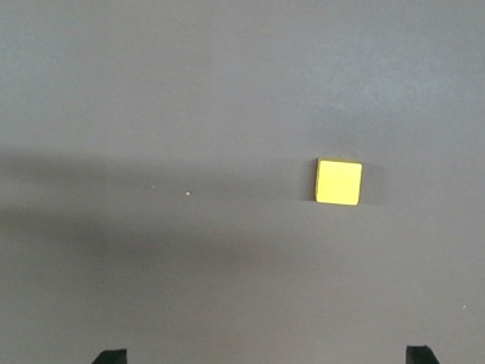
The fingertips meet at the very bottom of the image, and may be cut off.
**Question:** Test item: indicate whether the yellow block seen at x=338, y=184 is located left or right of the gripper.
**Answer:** right

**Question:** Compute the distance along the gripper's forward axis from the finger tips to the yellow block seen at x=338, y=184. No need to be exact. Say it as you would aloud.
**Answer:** thirty-nine centimetres

